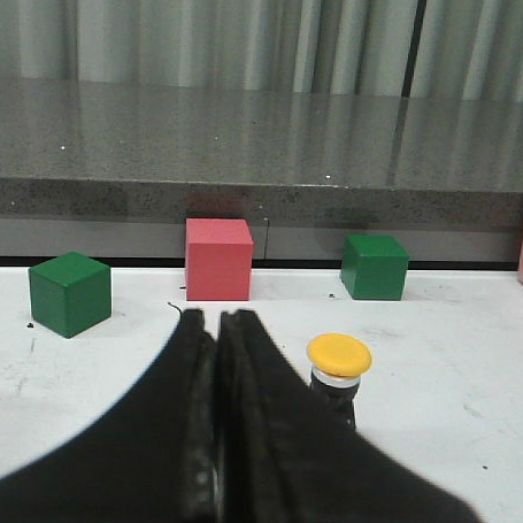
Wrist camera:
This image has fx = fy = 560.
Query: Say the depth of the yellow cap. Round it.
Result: about 13 inches
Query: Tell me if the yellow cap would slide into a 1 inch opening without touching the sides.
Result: no
